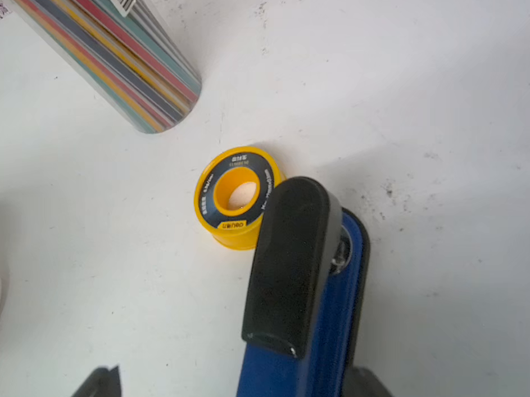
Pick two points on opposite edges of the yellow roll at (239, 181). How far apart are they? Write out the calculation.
Actual size ≈ 5.5 cm
Opposite edges: (216, 239), (253, 147)
Size in the image = √((253 − 216)² + (239 − 147)²) = 99 px
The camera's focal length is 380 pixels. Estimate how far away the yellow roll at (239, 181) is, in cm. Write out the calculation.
Depth = focal length × actual size ÷ size in the image = 380 × 5.5 ÷ 99 = 21.1 cm
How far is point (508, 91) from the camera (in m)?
0.194
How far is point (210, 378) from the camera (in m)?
0.193
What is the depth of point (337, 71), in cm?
24.8
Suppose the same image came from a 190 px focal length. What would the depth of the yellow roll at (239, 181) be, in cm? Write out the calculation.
Depth = focal length × actual size ÷ size in the image = 190 × 5.5 ÷ 99 = 10.6 cm
